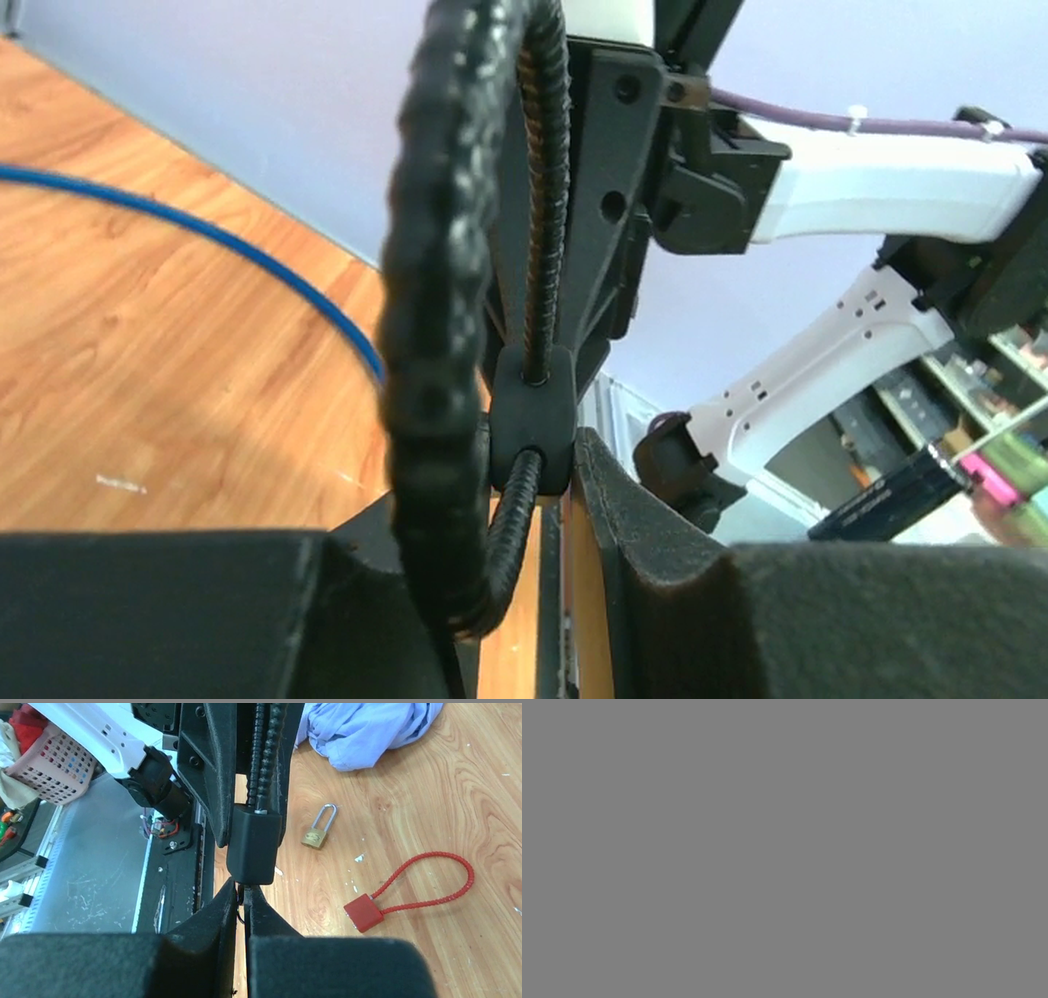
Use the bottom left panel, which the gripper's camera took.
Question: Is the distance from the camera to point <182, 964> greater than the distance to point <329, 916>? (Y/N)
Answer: N.

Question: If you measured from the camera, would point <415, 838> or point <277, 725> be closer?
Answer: Point <277, 725>.

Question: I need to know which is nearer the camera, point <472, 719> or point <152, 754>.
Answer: Point <472, 719>.

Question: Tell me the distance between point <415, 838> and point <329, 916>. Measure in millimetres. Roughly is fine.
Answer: 142mm.

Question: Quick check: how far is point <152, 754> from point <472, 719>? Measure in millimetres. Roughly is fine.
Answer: 477mm.

